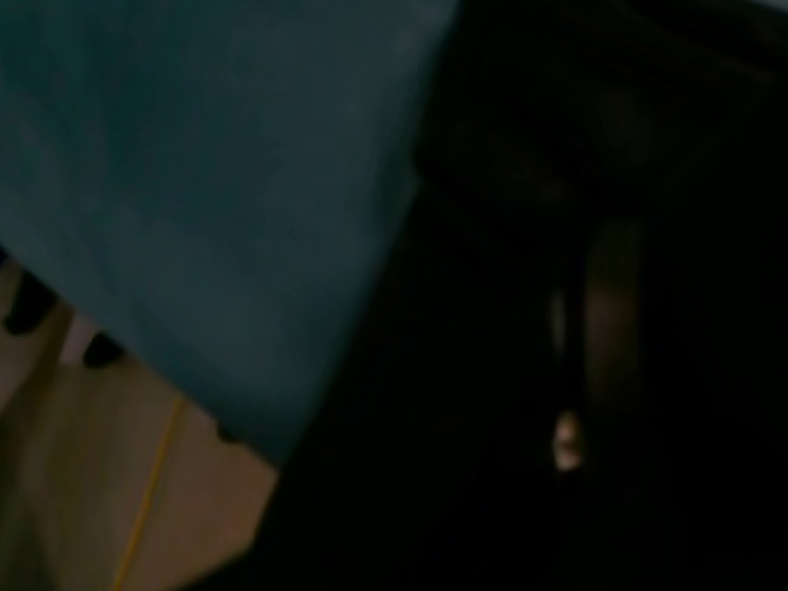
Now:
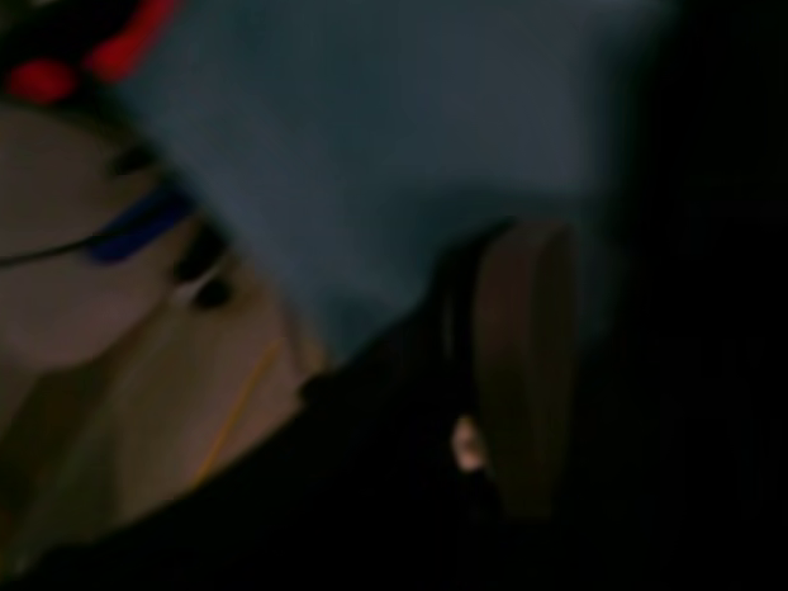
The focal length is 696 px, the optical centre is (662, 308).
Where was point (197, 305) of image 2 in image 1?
[88, 361]
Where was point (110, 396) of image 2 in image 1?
[21, 476]
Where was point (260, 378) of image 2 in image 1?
[177, 426]
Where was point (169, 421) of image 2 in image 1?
[89, 489]
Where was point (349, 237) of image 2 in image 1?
[156, 242]
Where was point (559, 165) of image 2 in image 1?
[346, 129]
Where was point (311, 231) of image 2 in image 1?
[118, 244]
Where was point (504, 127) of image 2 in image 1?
[289, 101]
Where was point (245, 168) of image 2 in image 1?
[41, 192]
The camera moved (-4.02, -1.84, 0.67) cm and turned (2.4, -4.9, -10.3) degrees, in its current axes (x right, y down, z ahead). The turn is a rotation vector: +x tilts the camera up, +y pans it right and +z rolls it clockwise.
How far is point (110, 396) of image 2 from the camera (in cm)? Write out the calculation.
Same point in image 1: (21, 476)
Lens distortion: too large to triangulate
Estimated depth ≈ 155.9 cm
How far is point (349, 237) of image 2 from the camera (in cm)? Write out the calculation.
Same point in image 1: (156, 242)
Lens distortion: small
Corrected for the turn = (156, 242) rotated by (-2.4, 4.9, 10.3) degrees = (260, 195)
Parallax in x = 260 - 349 = -89 px
Pixels from centre = 260 - 662 = -402 px
Depth = (focal length · move right - pixels from centre · move ahead) / parallax = (696 · (-4.02) - (-402) · 0.67) / (-89) = (-2797.92 - (-269.34)) / (-89) = -2528.58 / (-89) = 28.4 cm
